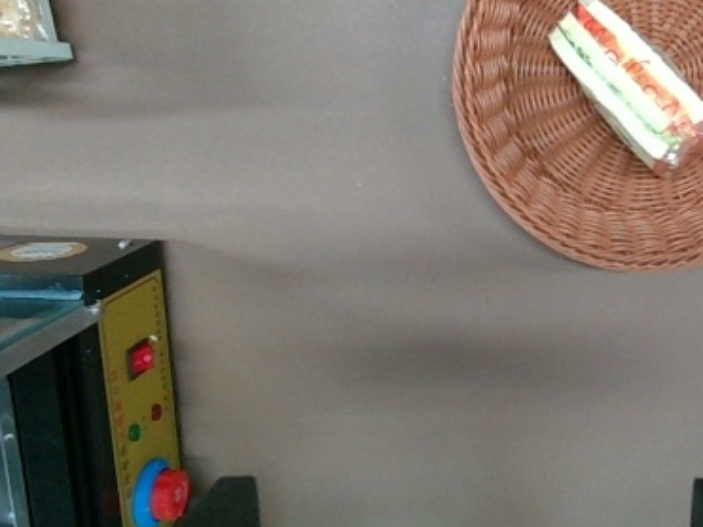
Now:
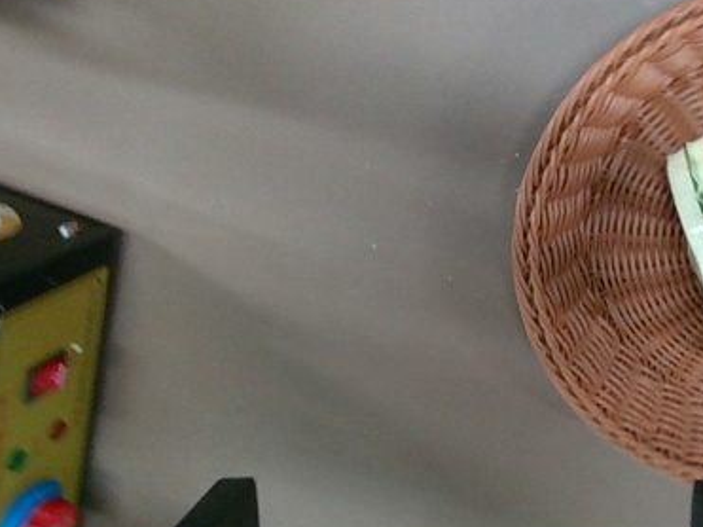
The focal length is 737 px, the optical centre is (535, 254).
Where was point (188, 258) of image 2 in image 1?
[220, 246]
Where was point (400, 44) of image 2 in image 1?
[335, 24]
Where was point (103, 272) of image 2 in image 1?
[158, 275]
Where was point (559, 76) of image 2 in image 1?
[456, 10]
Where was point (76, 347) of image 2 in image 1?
[154, 339]
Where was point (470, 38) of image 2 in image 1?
[384, 3]
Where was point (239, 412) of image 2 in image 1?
[293, 361]
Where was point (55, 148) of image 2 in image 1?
[93, 193]
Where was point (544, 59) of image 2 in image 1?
[441, 1]
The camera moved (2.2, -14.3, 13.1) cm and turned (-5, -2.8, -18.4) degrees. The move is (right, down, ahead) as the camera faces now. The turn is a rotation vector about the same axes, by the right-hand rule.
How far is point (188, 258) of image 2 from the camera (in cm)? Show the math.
Match in image 1: (220, 246)
Lens distortion: small
Corrected for the turn = (220, 246) rotated by (5, 2.8, 18.4) degrees = (287, 91)
Parallax in y = 91 - 258 = -167 px
Pixels from centre = 91 - 254 = -163 px
Depth = (focal length · move down - pixels from centre · move ahead) / parallax = (737 · (-14.3) - (-163) · 13.1) / (-167) = (-10539.1 - (-2135.3)) / (-167) = -8403.8 / (-167) = 50.3 cm
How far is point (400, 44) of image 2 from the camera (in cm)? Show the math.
Match in image 1: (335, 24)
Lens distortion: small
Corrected for the turn = (335, 24) rotated by (5, 2.8, 18.4) degrees = (461, -93)
Parallax in y = -93 - 44 = -137 px
Pixels from centre = -93 - 254 = -347 px
Depth = (focal length · move down - pixels from centre · move ahead) / parallax = (737 · (-14.3) - (-347) · 13.1) / (-137) = (-10539.1 - (-4545.7)) / (-137) = -5993.4 / (-137) = 43.7 cm
